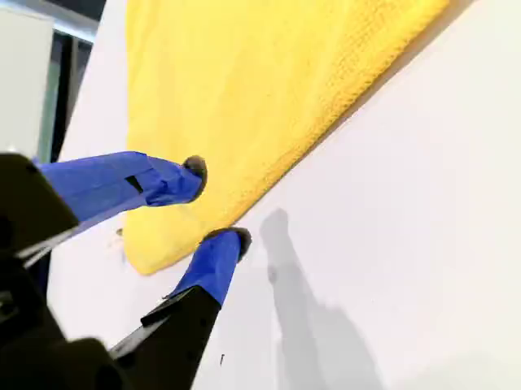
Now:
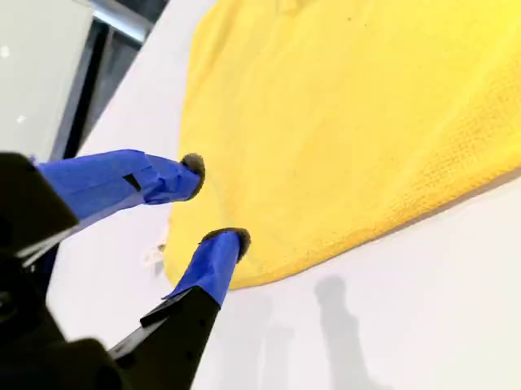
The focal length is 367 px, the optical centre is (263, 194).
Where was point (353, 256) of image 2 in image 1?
[285, 184]
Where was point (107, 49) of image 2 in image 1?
[73, 59]
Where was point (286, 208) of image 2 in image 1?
[219, 153]
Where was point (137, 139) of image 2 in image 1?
[96, 132]
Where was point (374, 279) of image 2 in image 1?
[306, 202]
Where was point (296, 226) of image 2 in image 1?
[229, 169]
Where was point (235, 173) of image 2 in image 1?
[172, 133]
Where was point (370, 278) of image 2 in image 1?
[302, 202]
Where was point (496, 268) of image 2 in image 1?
[423, 150]
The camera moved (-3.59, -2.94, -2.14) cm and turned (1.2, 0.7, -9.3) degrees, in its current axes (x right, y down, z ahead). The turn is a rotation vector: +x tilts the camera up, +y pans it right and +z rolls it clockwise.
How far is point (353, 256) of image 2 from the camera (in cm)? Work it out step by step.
Match in image 1: (285, 184)
Lens distortion: small
With the camera's turn undone = (285, 184) rotated by (-1.2, -0.7, 9.3) degrees = (281, 195)
Shift in x = 281 - 353 = -72 px
Pixels from centre = 281 - 263 = 18 px
Depth = (focal length * move right - pixels from centre * move ahead) / shift = (367 * (-3.59) - 18 * (-2.14)) / (-72) = (-1317.53 - (-38.52)) / (-72) = -1279.01 / (-72) = 17.8 cm
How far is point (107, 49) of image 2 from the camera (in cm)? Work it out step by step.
Match in image 1: (73, 59)
Lens distortion: small
With the camera's turn undone = (73, 59) rotated by (-1.2, -0.7, 9.3) degrees = (93, 38)
Shift in x = 93 - 107 = -14 px
Pixels from centre = 93 - 263 = -170 px
Depth = (focal length * move right - pixels from centre * move ahead) / shift = (367 * (-3.59) - (-170) * (-2.14)) / (-14) = (-1317.53 - 363.8) / (-14) = -1681.33 / (-14) = 120.1 cm
